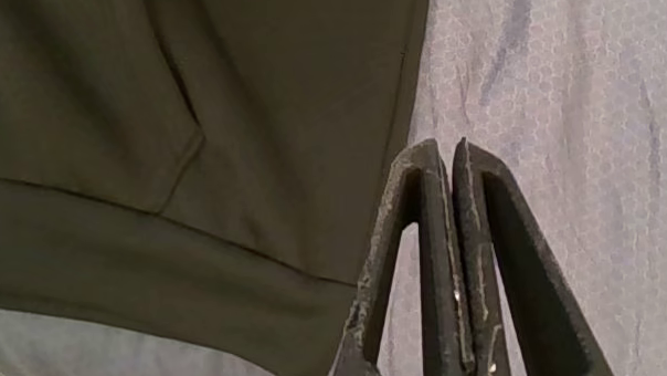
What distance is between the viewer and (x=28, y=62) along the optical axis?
348 mm

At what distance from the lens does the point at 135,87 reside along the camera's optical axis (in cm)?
34.4

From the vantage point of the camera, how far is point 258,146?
1.104 feet

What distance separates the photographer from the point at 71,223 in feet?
1.106

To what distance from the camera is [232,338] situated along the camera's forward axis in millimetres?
328

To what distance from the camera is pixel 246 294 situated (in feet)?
1.073

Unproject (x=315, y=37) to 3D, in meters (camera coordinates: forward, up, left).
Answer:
(0.346, 0.073, 0.009)

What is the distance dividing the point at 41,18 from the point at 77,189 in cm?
8.6

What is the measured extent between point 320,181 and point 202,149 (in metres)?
0.058

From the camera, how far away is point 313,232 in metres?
0.328

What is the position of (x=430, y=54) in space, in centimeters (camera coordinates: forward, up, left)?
(34.7, 6.5, -4.8)

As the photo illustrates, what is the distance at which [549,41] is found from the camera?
352mm

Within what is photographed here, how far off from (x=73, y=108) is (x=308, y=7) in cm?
12.2

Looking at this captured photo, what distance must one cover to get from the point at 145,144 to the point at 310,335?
0.118 meters

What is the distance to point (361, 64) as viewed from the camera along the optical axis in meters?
0.343

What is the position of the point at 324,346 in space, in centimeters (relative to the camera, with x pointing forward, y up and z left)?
(32.2, -7.2, 0.4)

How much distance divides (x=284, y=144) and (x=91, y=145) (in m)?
0.091

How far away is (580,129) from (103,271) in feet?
0.781
